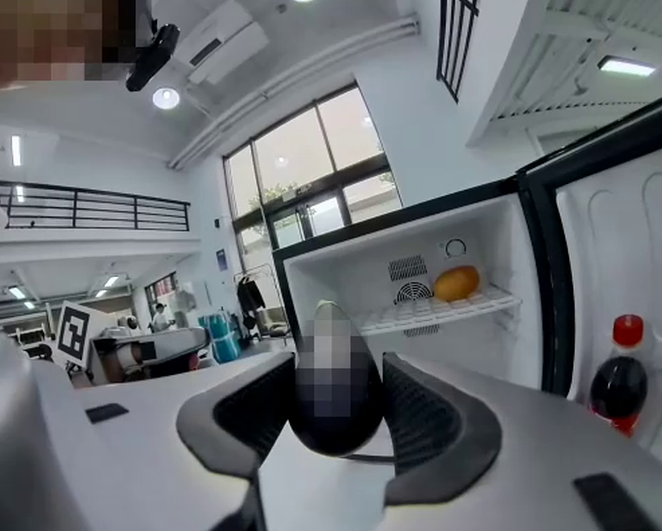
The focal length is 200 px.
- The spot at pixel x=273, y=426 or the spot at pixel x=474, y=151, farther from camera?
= spot at pixel x=474, y=151
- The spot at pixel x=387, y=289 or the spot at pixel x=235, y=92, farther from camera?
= spot at pixel x=235, y=92
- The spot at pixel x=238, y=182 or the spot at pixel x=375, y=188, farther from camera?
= spot at pixel x=238, y=182
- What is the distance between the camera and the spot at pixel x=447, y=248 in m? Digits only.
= 0.42
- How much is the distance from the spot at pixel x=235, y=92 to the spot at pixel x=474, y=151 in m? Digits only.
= 4.56
